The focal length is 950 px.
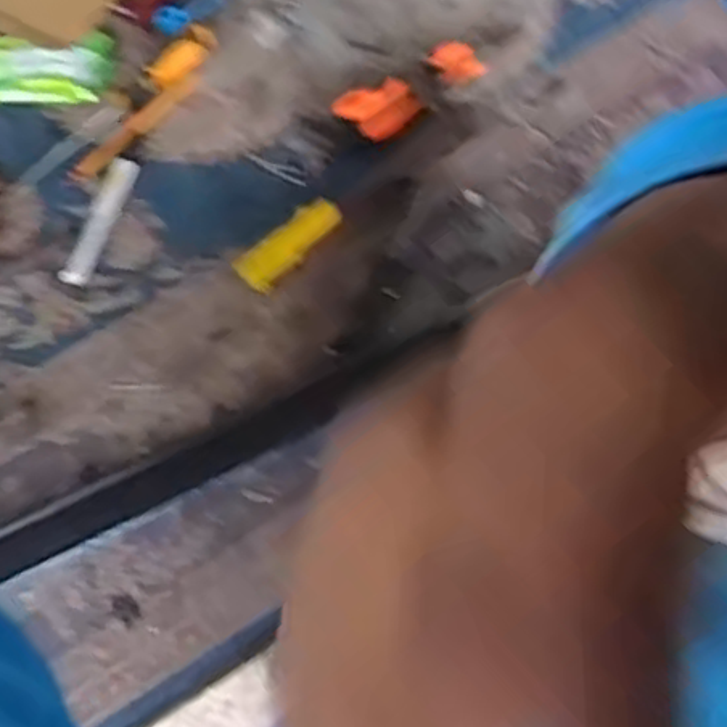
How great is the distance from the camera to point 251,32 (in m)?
0.847

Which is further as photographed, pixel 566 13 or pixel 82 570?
pixel 566 13

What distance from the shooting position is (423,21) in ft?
2.842

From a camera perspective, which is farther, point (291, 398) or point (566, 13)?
point (566, 13)

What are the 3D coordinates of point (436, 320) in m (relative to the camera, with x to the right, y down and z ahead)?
(0.060, -0.036, 0.794)

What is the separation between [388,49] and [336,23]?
55mm

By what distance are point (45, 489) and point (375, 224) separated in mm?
339

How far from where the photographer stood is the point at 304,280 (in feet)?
2.602

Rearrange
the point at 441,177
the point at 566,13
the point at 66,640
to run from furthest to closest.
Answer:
the point at 566,13, the point at 441,177, the point at 66,640

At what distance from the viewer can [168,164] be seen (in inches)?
32.40

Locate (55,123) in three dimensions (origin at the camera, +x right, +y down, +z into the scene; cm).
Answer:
(-27.4, -21.3, 81.9)

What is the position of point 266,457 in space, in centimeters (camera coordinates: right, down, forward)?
(-7.9, 7.5, 77.9)

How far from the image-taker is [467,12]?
862 mm

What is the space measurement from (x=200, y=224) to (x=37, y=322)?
0.159m

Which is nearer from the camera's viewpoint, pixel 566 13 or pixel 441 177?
pixel 441 177

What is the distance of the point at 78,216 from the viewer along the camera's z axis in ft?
2.649

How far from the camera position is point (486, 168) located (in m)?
0.814

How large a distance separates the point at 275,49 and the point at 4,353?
358mm

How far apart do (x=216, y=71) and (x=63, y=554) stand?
43.1 cm

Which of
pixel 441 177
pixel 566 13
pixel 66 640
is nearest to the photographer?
pixel 66 640

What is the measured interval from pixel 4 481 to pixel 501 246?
0.447m

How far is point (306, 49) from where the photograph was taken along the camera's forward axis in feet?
2.752

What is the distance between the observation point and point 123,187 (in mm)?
807
